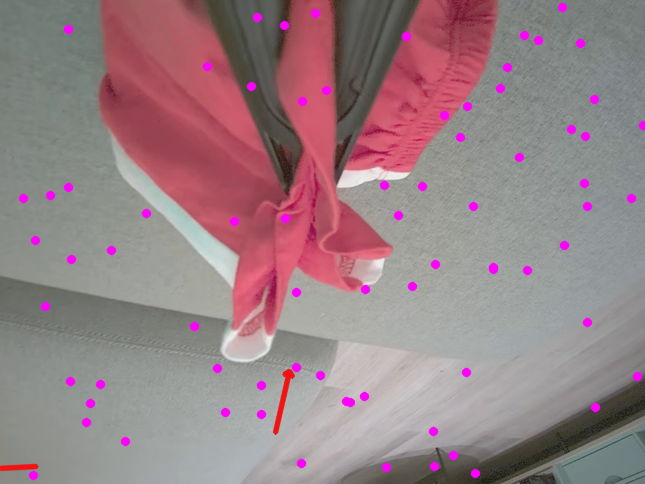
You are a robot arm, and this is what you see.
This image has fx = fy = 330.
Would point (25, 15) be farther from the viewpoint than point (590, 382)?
No.

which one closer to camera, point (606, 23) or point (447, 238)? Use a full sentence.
Comparing how far point (606, 23) and point (447, 238) are from the camera, the nearer is point (606, 23).

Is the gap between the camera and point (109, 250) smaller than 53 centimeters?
Yes.

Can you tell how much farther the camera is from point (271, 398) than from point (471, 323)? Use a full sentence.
The front-to-back separation from point (471, 323) back to point (271, 398) is 12.5 centimeters.

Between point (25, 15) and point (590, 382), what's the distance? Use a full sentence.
Taking depth into account, point (25, 15) and point (590, 382) are 212.2 centimeters apart.

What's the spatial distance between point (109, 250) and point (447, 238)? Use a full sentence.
The Euclidean distance from point (109, 250) to point (447, 238) measures 26.7 centimeters.

